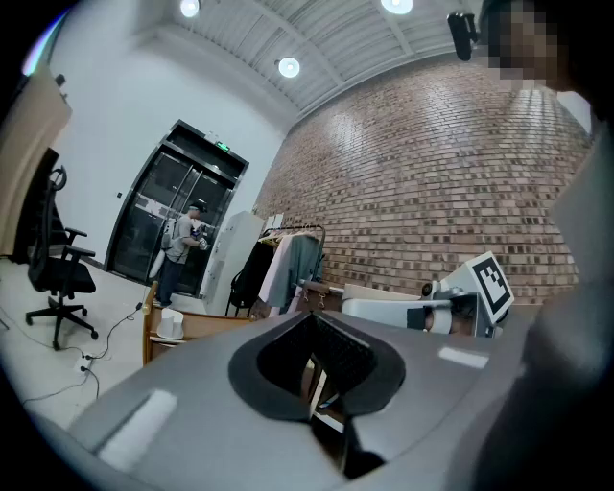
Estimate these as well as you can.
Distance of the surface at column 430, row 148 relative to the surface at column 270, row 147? ~378 cm
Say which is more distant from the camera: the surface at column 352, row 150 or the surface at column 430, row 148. the surface at column 352, row 150
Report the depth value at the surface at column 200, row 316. ~71 cm
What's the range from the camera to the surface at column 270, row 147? ~351 cm
